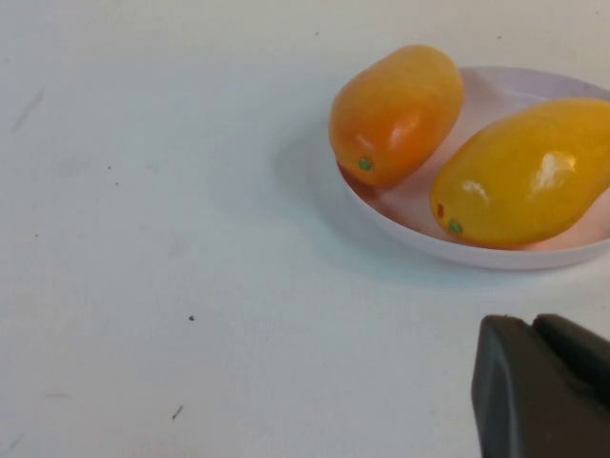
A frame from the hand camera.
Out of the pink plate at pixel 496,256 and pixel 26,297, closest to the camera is the pink plate at pixel 496,256.
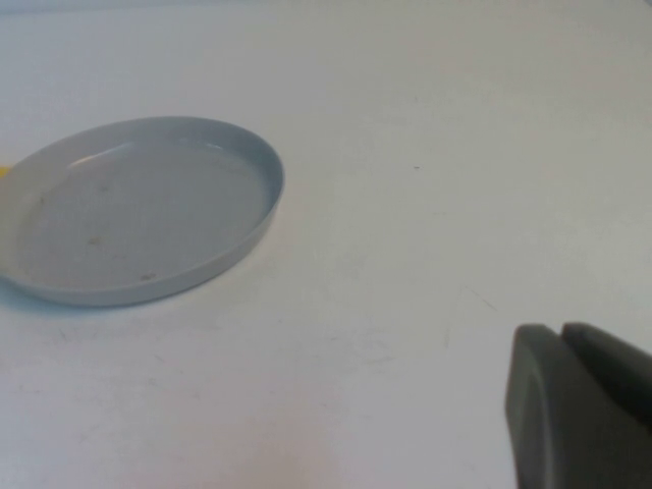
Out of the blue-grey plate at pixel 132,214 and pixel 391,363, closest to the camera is pixel 391,363.
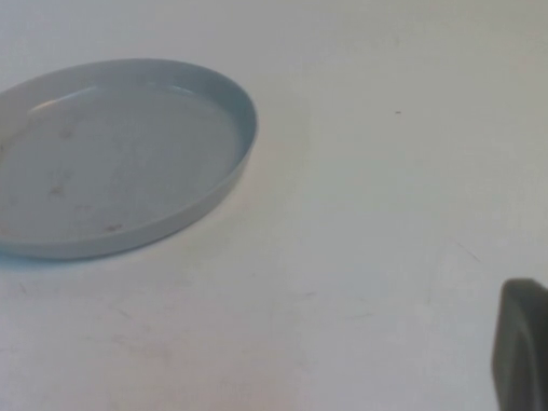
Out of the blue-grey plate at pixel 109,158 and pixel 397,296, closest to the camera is pixel 397,296.
